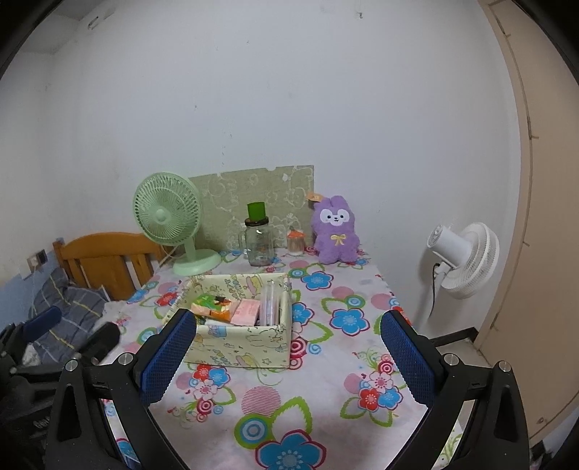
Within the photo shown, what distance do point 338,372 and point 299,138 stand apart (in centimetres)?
65.6

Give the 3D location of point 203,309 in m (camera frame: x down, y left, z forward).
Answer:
(0.101, 0.137, 0.339)

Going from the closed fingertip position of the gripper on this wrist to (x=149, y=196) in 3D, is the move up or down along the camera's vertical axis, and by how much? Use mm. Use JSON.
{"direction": "up", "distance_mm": 174}

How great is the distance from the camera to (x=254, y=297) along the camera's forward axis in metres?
0.434

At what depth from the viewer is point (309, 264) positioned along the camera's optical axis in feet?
2.165

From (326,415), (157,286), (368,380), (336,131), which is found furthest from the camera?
(336,131)

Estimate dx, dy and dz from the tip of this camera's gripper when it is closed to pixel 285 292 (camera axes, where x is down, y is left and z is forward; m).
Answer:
(0.037, 0.004, 0.235)

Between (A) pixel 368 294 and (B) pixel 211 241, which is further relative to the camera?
(B) pixel 211 241

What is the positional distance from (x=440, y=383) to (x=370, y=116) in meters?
0.778

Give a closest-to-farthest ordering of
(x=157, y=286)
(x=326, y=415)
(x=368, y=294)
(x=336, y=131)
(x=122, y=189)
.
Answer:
1. (x=326, y=415)
2. (x=368, y=294)
3. (x=157, y=286)
4. (x=336, y=131)
5. (x=122, y=189)

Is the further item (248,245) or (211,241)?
(211,241)

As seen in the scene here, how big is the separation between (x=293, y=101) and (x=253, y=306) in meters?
0.624

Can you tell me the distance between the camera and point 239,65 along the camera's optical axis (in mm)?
552

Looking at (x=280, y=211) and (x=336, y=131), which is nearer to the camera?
(x=336, y=131)

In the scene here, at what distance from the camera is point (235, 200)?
74.5cm

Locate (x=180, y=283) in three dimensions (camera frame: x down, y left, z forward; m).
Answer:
(0.105, 0.314, 0.598)

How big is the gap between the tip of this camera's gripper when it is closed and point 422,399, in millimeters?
89

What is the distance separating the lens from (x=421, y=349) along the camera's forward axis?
0.234 feet

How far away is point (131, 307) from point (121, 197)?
526mm

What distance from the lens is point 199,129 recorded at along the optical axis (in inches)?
25.43

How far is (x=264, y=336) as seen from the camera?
0.290 m

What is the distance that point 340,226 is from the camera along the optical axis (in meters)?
0.647

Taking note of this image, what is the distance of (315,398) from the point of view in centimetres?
26.6

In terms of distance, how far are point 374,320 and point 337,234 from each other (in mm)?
300

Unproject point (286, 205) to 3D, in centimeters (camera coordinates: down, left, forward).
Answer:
(-14.4, 0.3, 74.7)

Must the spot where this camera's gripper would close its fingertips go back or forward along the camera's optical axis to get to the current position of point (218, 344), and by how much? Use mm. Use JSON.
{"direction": "forward", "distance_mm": 171}

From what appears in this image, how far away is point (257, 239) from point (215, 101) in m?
0.496
